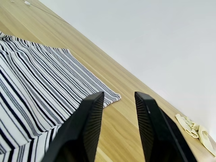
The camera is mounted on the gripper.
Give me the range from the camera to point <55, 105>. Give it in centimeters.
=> 19.6 centimeters
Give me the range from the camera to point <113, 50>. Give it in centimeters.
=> 68.5 centimeters
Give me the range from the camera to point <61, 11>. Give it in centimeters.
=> 69.0 centimeters
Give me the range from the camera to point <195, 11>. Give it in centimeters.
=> 51.1 centimeters
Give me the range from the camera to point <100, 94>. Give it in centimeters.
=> 9.0 centimeters
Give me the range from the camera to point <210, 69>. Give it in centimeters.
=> 56.0 centimeters
